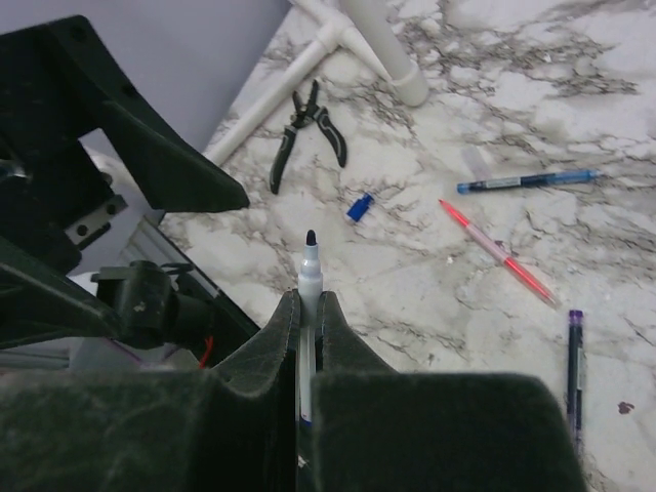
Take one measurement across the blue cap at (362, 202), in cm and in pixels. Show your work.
Real size: about 3.2 cm
Endpoints: (352, 217), (369, 195)
Apparent size = sqrt((369 - 352)^2 + (217 - 195)^2) = 28 px
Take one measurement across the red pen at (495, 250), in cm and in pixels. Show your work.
Real size: about 14.1 cm
Endpoints: (440, 201), (557, 305)
Apparent size = sqrt((557 - 440)^2 + (305 - 201)^2) = 157 px
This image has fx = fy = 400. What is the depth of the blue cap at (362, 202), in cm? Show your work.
Distance from the camera = focal length * real size / apparent size = 400 * 3.2 / 28 = 45.7 cm
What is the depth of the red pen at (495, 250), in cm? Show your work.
Distance from the camera = focal length * real size / apparent size = 400 * 14.1 / 157 = 35.9 cm
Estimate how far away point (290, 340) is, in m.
0.097
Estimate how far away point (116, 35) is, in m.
0.574
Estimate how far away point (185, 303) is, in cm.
49.0
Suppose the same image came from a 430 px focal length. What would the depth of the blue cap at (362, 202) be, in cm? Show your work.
Distance from the camera = focal length * real size / apparent size = 430 * 3.2 / 28 = 49.1 cm
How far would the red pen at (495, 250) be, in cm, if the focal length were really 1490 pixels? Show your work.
Distance from the camera = focal length * real size / apparent size = 1490 * 14.1 / 157 = 133.8 cm
